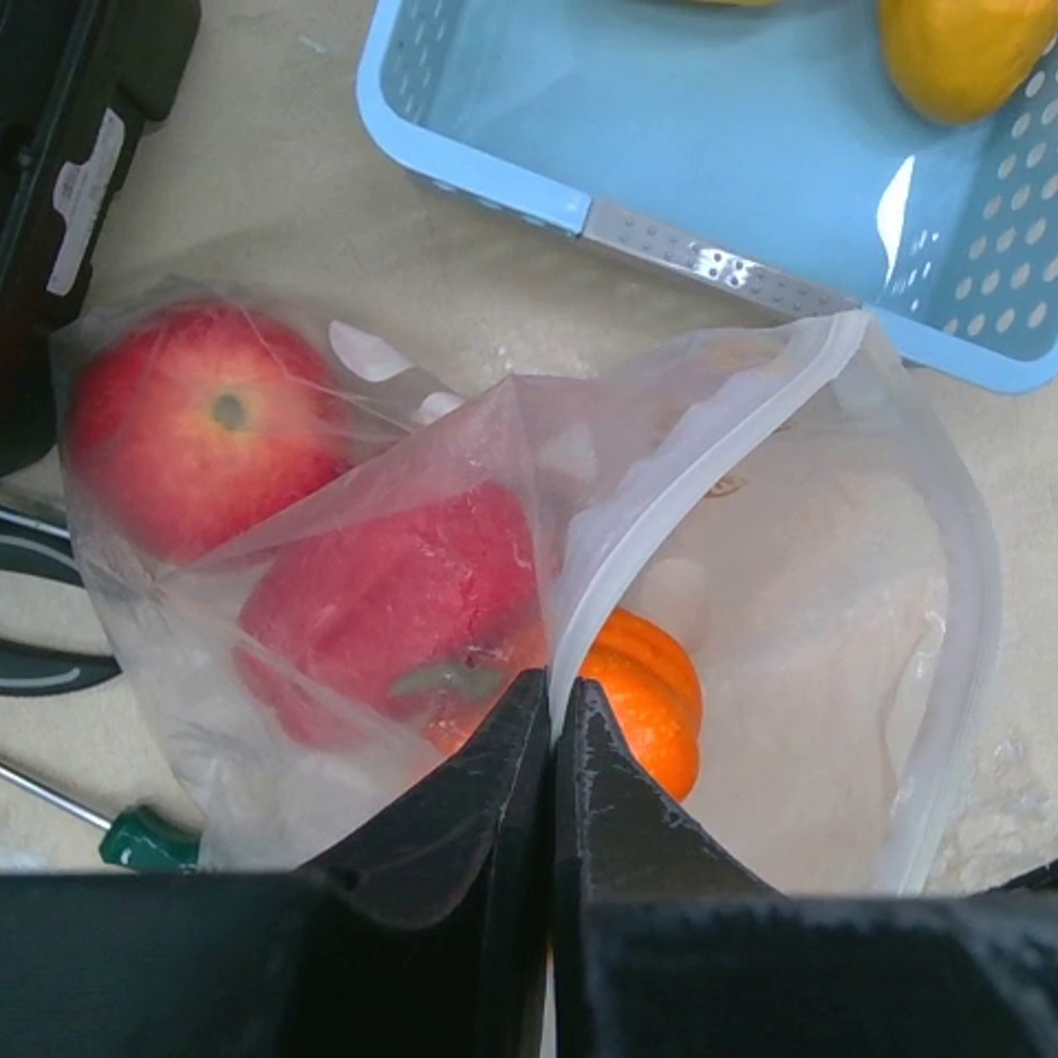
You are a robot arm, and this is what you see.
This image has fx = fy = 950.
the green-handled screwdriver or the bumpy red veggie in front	the bumpy red veggie
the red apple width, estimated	7 centimetres
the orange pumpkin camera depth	23 centimetres
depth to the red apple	25 centimetres
